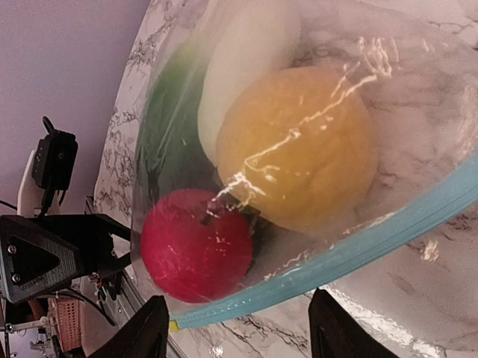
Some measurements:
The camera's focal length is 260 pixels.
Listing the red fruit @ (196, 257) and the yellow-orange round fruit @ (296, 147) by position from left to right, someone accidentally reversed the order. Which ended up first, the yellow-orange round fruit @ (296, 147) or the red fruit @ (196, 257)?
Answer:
The yellow-orange round fruit.
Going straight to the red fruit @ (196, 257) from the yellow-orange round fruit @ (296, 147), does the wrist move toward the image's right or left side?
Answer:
Left.
